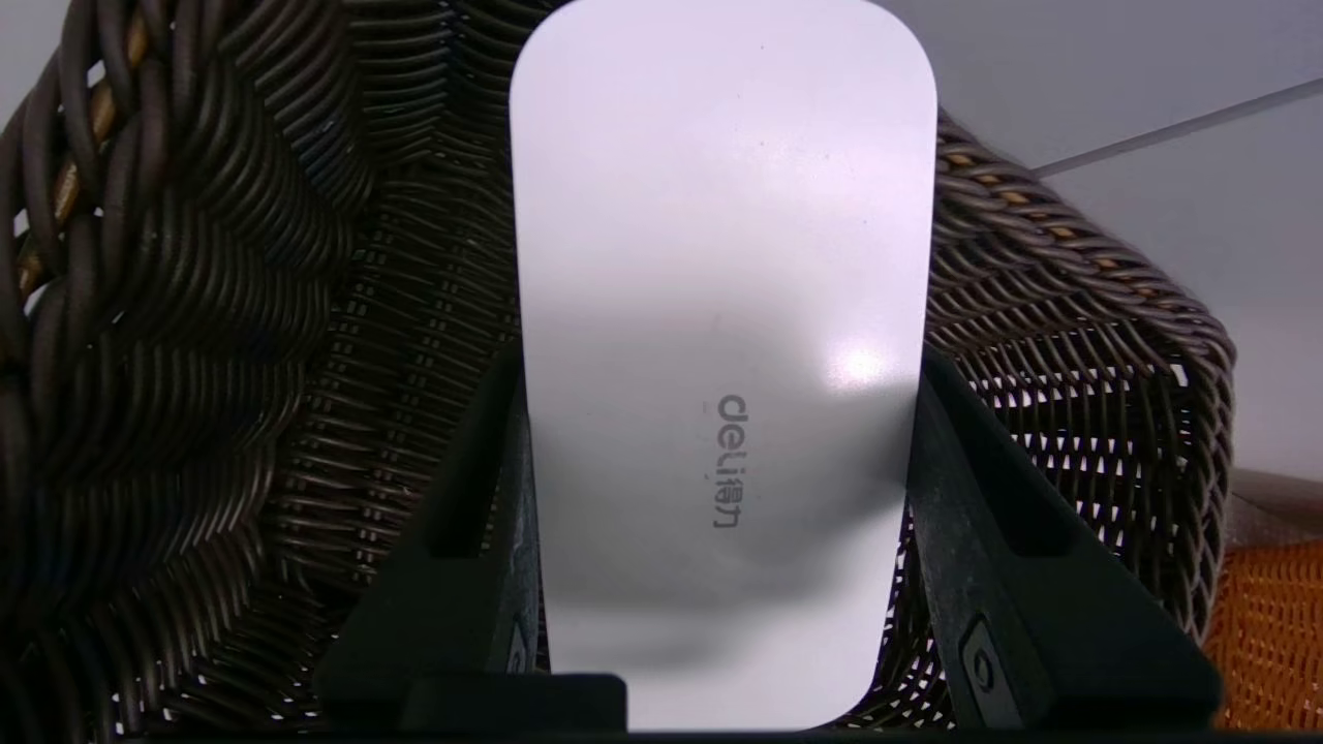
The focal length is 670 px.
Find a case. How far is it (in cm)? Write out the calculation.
Location: (725, 259)
Endpoints: (525, 364), (920, 364)
Apparent size = 920 - 525 = 395 px
True size ~ 5.9 cm
Depth = focal length * true size / apparent size = 670 * 5.9 / 395 = 10.0 cm
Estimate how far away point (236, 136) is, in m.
0.12
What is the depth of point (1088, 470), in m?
0.23
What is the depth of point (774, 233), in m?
0.09
